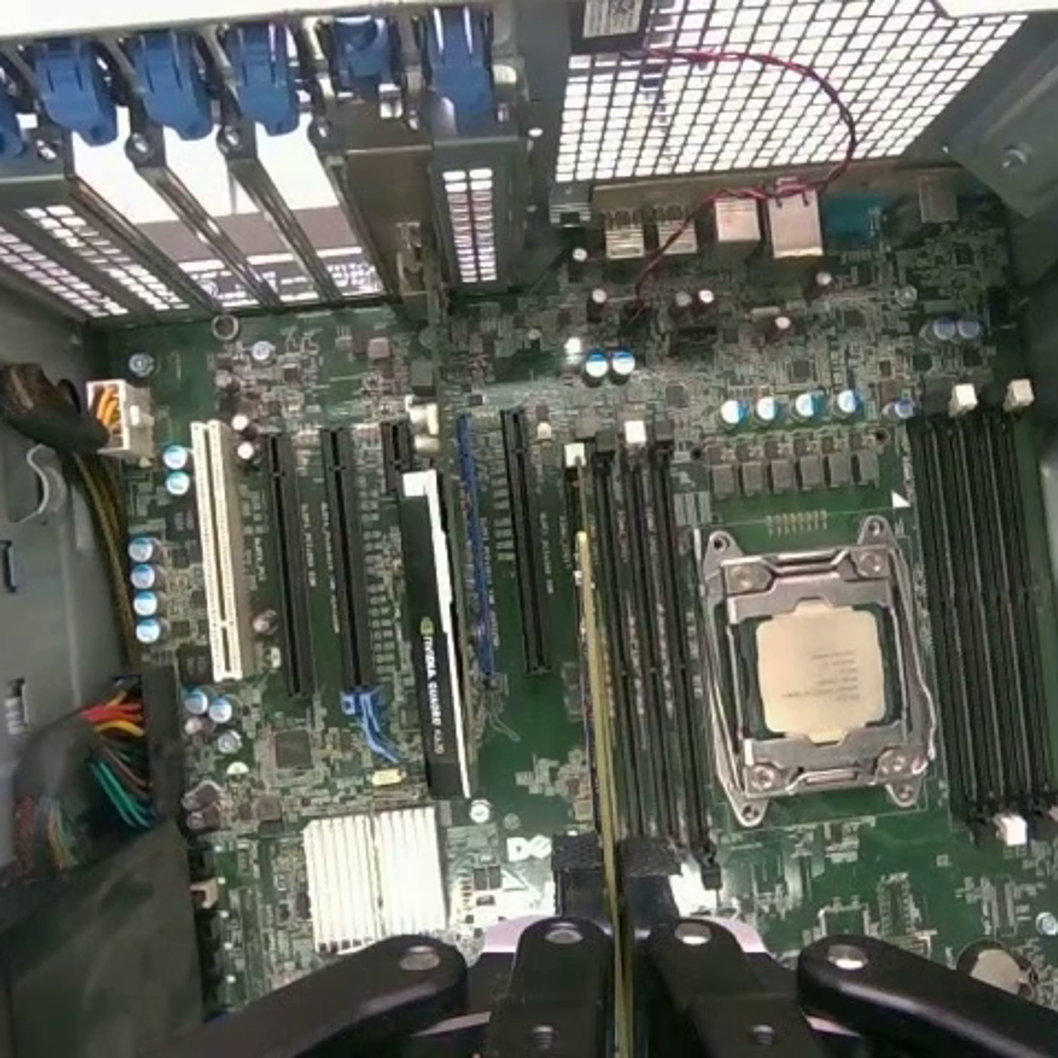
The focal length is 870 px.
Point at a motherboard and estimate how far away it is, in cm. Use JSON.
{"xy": [675, 560], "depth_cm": 30.3}
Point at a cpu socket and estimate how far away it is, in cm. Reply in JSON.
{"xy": [812, 660], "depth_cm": 29.9}
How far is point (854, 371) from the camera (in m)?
0.31
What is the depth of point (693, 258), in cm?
30.1
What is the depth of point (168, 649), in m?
0.29
